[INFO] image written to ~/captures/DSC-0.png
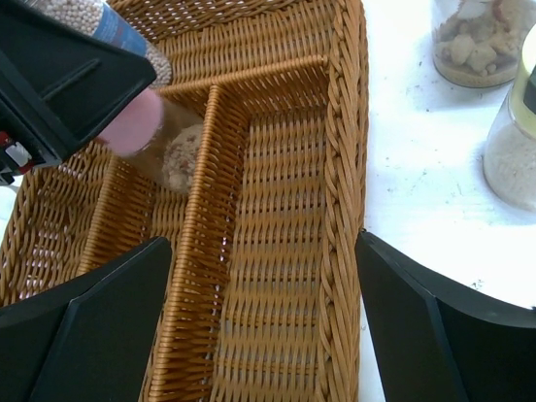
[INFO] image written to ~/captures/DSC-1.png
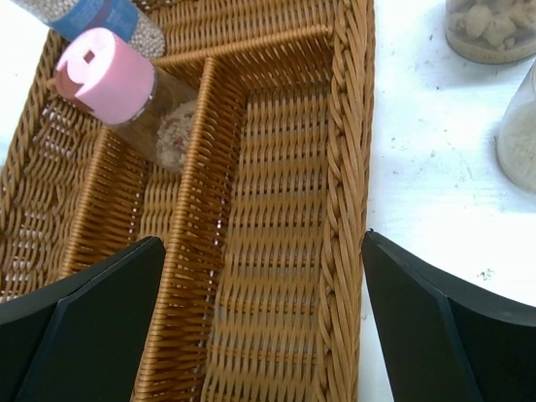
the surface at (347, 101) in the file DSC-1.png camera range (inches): 7.8
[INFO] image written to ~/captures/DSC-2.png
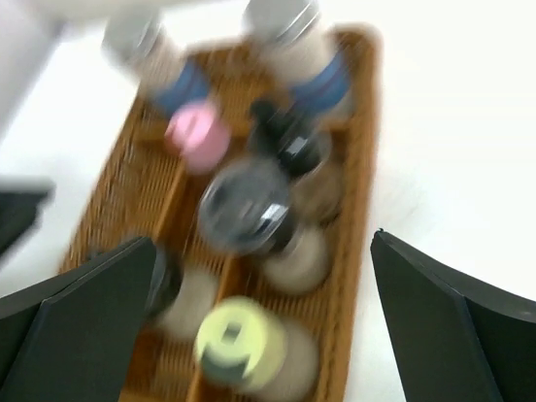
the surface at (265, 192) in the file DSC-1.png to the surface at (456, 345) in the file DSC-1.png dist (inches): 8.0
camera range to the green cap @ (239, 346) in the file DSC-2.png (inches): 9.0
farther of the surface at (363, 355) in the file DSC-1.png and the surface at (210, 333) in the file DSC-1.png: surface at (210, 333) in the file DSC-1.png
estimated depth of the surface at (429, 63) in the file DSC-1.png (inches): 9.9
